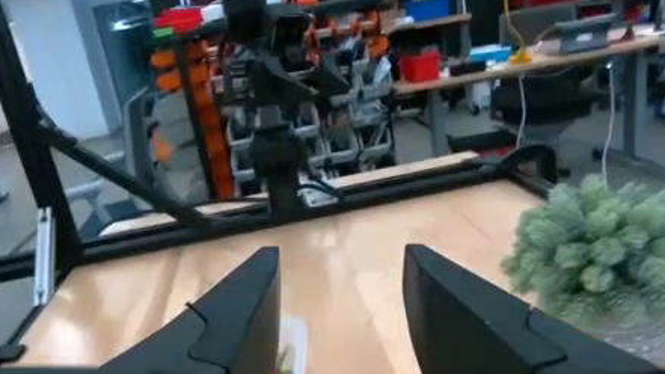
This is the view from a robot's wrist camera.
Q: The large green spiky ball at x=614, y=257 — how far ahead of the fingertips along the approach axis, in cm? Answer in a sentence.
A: Along the gripper's pointing direction, the large green spiky ball at x=614, y=257 lies ahead of the fingertips by 19.7 centimeters.
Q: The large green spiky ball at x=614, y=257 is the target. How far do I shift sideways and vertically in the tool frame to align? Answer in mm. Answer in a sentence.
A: Aligning the claw with the large green spiky ball at x=614, y=257 in the tool frame takes 208 millimeters right and 109 millimeters down.
